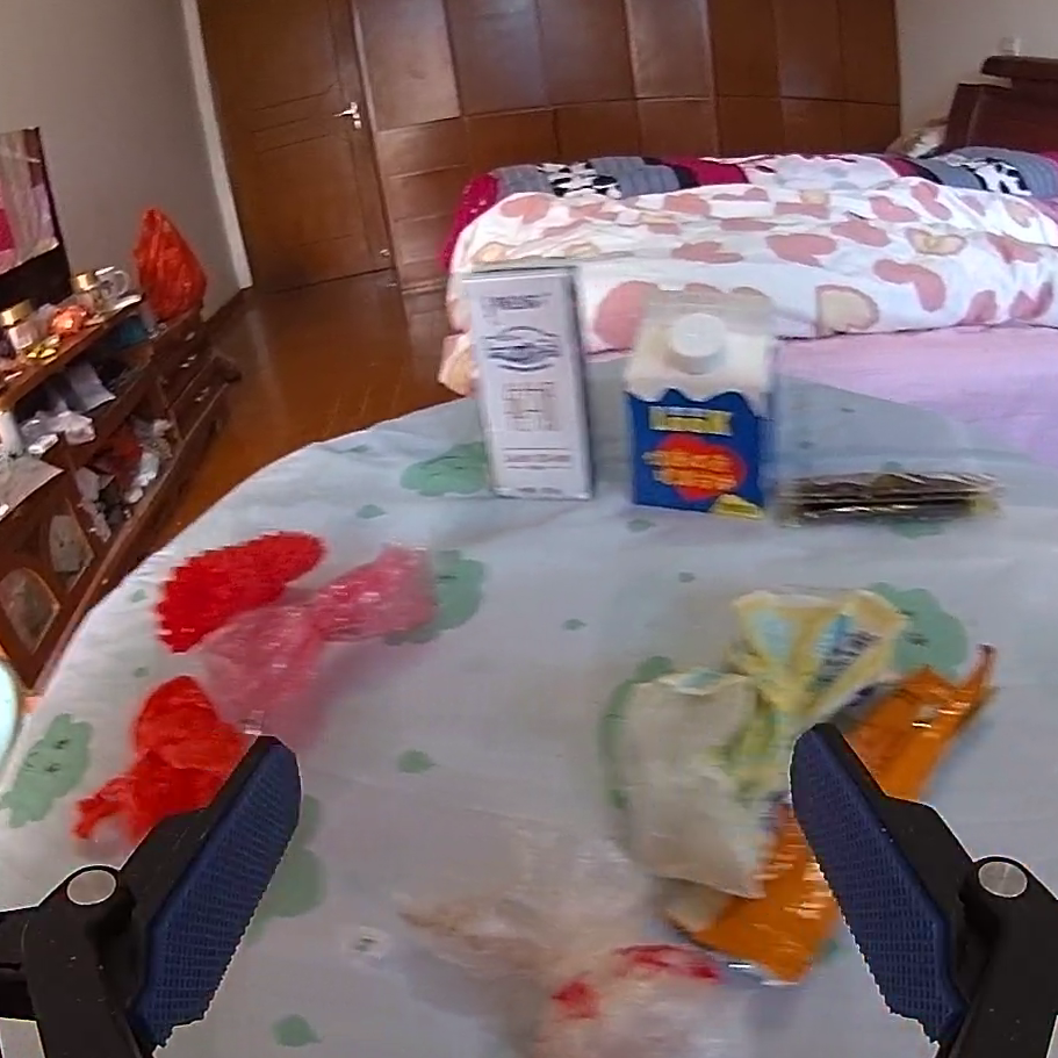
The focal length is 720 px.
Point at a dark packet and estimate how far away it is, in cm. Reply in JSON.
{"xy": [890, 496], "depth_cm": 33.9}
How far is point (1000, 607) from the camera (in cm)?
27.5
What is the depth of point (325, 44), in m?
3.00
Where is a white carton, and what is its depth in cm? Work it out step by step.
Location: (530, 391)
Endpoints: (476, 392), (584, 379)
Apparent span = √((584 − 476)² + (392 − 379)²) = 109 px
Actual span ≈ 5.8 cm
Depth = focal length × actual span / apparent span = 720 × 5.8 / 109 = 38.3 cm
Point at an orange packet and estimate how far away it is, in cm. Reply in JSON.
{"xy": [789, 913], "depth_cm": 17.2}
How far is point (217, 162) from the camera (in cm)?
329.5
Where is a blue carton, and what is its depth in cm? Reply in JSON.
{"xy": [698, 426], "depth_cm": 35.4}
